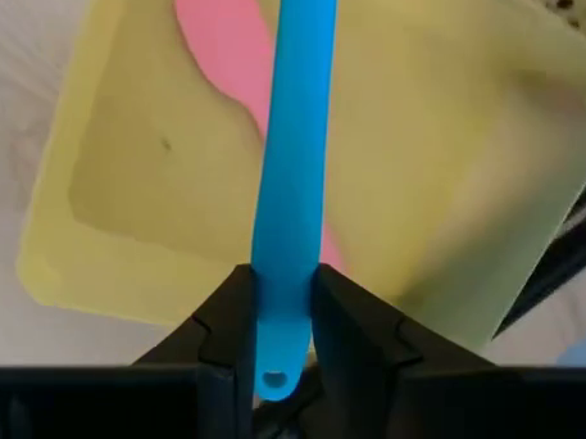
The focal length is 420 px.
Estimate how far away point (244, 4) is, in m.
0.21
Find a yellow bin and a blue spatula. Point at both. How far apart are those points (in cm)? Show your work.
Yellow bin: at (125, 184), depth ~ 22.4 cm
Blue spatula: at (293, 131), depth ~ 9.6 cm
Gap across the image ~ 7.5 cm
Depth gap = 22.4 - 9.6 = 12.8 cm
Straight-line distance = sqrt(gap across the image**2 + depth gap**2) = sqrt(7.5**2 + 12.8**2) = 14.8 cm
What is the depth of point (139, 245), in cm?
23.8
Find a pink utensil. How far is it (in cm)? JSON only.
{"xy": [219, 41], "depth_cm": 21.2}
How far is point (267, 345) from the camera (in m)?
0.10
